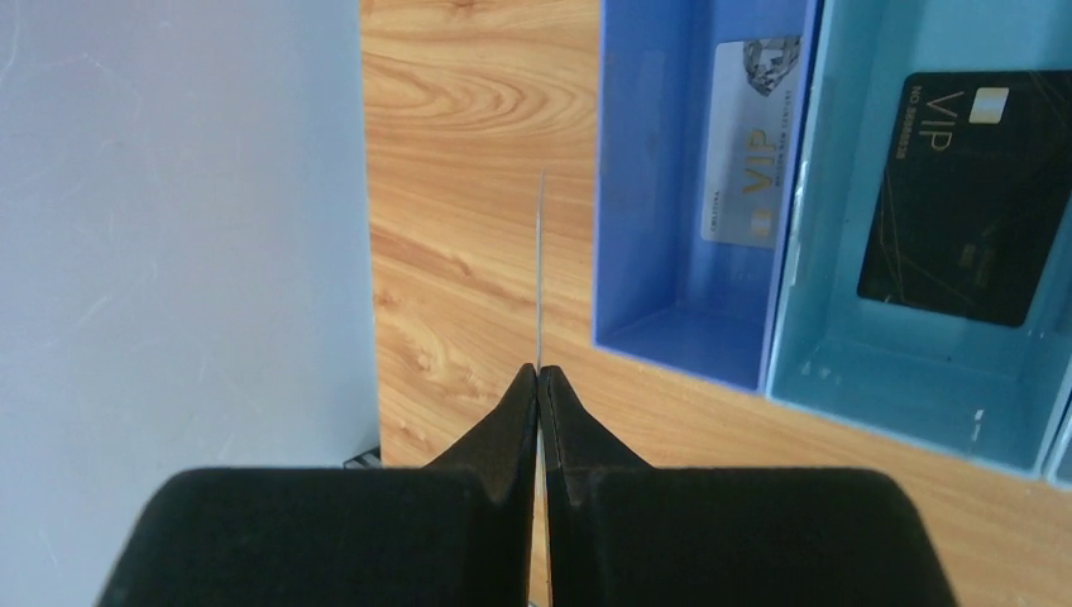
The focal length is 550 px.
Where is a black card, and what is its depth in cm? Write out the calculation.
Location: (967, 196)
Edge pixels: (949, 315), (999, 71)
Size in the image = sqrt((999 - 949)^2 + (315 - 71)^2) = 249 px
Physical size: about 8.6 cm
Depth = focal length * physical size / size in the image = 550 * 8.6 / 249 = 19.0 cm
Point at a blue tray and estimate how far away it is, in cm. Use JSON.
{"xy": [651, 234], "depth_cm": 24.9}
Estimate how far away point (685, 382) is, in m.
0.294
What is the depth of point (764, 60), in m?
0.228
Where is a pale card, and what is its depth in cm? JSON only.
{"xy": [750, 139], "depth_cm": 23.9}
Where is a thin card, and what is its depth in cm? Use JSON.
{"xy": [540, 254], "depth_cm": 33.7}
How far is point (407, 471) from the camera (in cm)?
3.4
